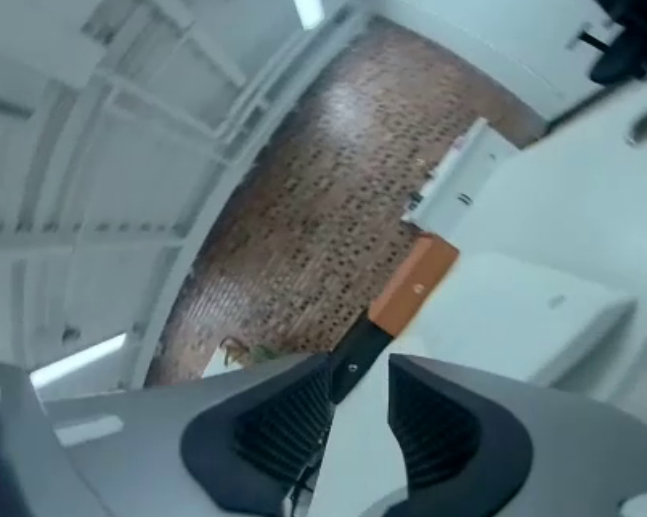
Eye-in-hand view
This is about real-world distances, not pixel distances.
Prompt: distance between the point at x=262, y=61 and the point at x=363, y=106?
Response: about 1.13 m

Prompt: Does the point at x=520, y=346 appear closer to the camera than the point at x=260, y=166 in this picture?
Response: yes

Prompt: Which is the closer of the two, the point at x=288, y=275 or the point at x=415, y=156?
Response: the point at x=415, y=156

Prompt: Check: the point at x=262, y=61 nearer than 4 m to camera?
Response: yes

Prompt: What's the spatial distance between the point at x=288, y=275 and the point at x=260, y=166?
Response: about 1.17 m

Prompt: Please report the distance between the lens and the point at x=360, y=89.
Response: about 2.10 m

